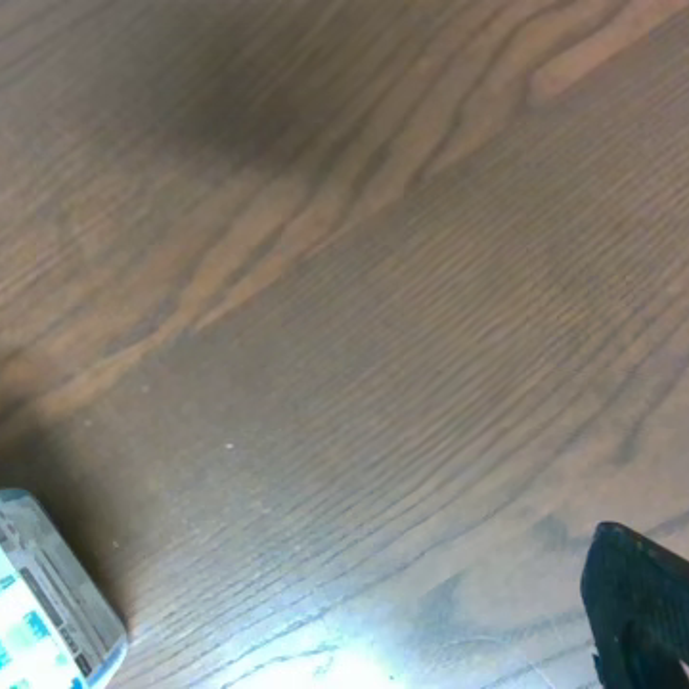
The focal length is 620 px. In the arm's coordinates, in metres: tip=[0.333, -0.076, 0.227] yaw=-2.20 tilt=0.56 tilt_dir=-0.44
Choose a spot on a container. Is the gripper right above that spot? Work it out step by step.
Container: pixel (41, 640)
Going straight down, the gripper lands at: (328, 461)
Error right in the image ≈ -0.125 m
Error up in the image ≈ -0.078 m
Image right, in the arm's axes = (cos(yaw), sin(yaw)) = (cos(-2.20), sin(-2.20)) = (-0.589, -0.808)
Image up, in the arm's axes = (-sin(yaw), cos(yaw)) = (0.808, -0.589)
Move = error right * image right + error up * image up = -0.125 * (-0.589, -0.808) + (-0.078) * (0.808, -0.589) = (0.011, 0.147) m
Target = tip + move = (0.333, -0.076) + (0.011, 0.147) = (0.344, 0.071) m
Distance to move = sqrt(0.011^2 + 0.147^2) = 0.147 m
Lined up (within 0.02 m)? 0.147 >= 0.02, so no
